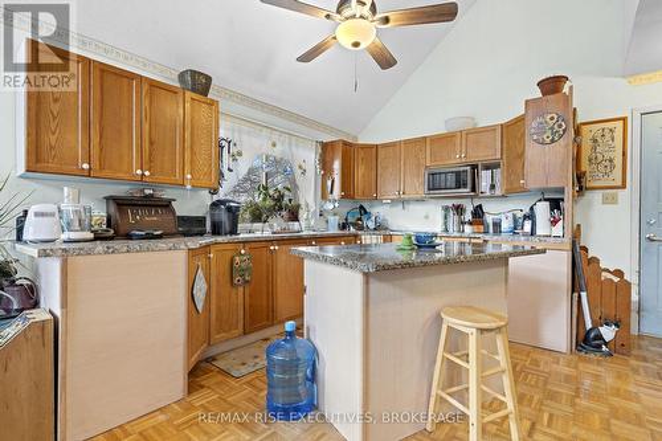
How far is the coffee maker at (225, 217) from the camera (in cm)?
293.0
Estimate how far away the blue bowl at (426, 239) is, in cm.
199.4
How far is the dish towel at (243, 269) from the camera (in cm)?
270.9
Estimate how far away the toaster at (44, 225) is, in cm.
175.2
